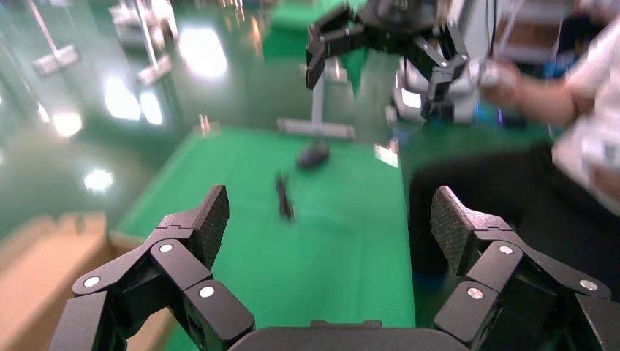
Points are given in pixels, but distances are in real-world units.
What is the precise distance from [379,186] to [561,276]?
0.682 m

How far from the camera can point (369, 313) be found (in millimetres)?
536

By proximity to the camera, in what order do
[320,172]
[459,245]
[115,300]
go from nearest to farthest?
[115,300], [459,245], [320,172]

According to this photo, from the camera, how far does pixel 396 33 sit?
14.06 inches

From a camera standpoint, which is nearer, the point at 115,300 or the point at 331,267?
the point at 115,300

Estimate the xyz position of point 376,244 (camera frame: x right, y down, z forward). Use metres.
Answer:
(0.133, 0.132, 0.644)

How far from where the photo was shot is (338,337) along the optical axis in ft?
0.227

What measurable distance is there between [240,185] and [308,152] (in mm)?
192

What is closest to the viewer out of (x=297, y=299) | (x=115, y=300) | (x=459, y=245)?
(x=115, y=300)

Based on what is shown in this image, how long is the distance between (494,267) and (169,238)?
0.349 ft

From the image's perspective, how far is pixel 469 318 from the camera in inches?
3.00

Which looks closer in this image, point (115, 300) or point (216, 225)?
point (115, 300)

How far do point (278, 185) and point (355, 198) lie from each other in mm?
180

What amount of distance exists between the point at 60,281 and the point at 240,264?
0.937ft

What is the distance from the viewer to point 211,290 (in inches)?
3.39

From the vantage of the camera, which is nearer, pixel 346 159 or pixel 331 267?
pixel 331 267

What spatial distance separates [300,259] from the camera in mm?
605

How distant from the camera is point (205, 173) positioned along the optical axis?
2.503ft

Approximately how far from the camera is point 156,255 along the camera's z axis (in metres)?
0.101

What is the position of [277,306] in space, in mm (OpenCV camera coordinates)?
(-56, 214, 536)

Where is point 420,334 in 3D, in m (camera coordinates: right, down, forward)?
(0.024, 0.035, 0.070)

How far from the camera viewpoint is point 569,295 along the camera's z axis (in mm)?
89
